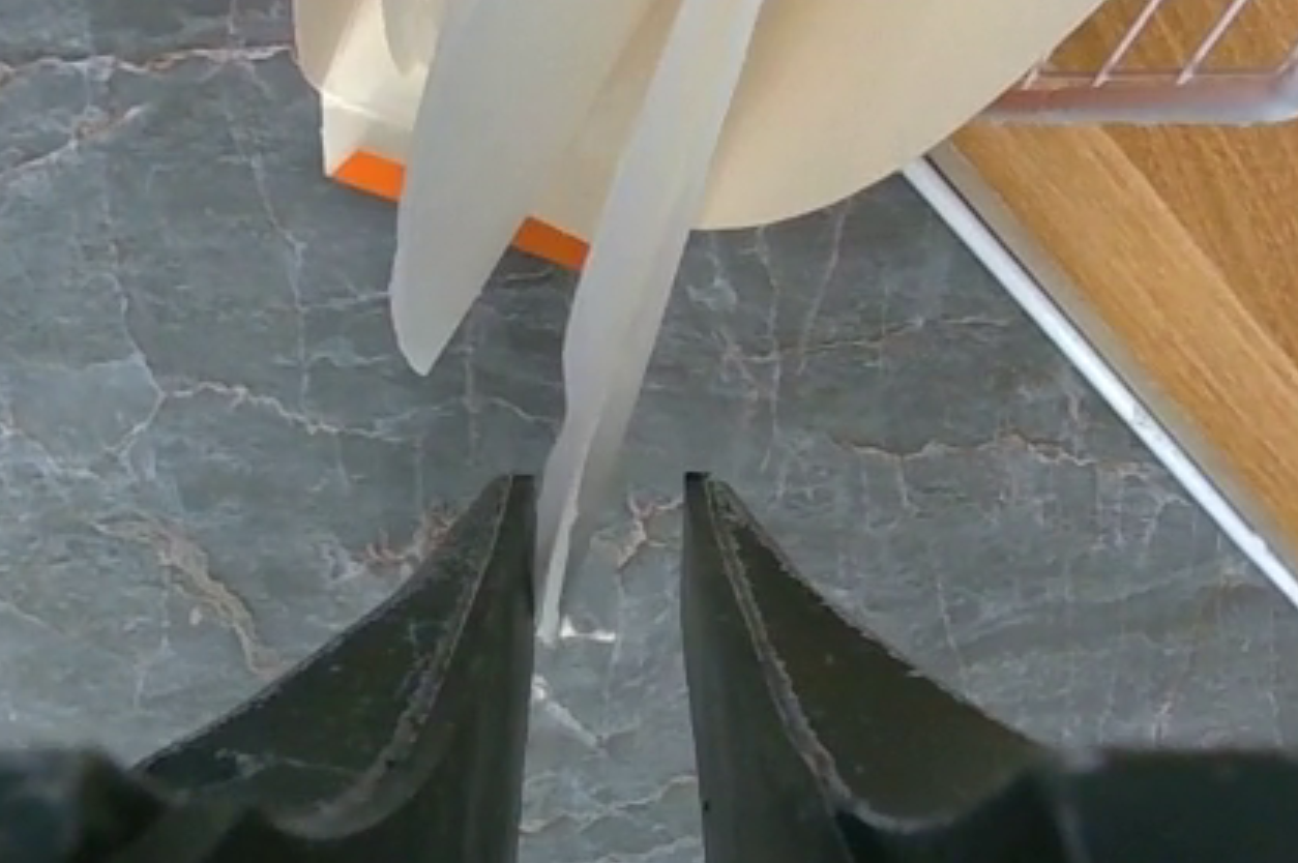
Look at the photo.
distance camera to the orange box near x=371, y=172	0.167 meters
